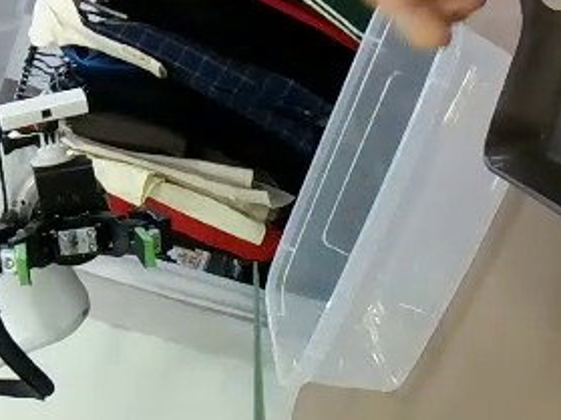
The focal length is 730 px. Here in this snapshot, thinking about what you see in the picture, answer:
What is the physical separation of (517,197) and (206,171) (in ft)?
4.54

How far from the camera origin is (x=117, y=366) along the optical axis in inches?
72.38

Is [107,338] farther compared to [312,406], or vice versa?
[107,338]

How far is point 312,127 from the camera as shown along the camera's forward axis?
5.787 ft

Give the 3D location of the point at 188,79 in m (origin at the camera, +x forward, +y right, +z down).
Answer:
(1.698, -0.217, -0.312)

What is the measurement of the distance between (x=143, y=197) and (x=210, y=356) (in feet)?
1.47

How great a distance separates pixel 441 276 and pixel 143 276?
168.5cm

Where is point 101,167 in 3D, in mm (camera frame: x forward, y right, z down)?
(1801, -451, -111)

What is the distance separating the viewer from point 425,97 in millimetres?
477

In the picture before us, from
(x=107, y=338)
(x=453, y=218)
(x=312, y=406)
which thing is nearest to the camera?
(x=453, y=218)

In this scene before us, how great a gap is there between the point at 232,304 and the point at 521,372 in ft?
5.83

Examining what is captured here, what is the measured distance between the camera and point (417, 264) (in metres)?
0.54

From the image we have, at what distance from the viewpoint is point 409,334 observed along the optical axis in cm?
57.1

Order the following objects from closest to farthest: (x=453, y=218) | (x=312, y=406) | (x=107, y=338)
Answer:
(x=453, y=218), (x=312, y=406), (x=107, y=338)

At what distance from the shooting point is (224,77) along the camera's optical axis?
5.513ft

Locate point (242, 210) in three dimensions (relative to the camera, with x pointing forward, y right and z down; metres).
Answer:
(1.935, -0.101, -0.001)

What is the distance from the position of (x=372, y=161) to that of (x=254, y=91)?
3.479 feet

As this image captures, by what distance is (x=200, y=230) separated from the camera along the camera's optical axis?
200.7 centimetres

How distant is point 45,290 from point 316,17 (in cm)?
110.6

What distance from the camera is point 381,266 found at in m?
0.53

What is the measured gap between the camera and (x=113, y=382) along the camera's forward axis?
1.84 metres

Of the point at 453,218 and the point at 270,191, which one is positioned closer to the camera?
the point at 453,218
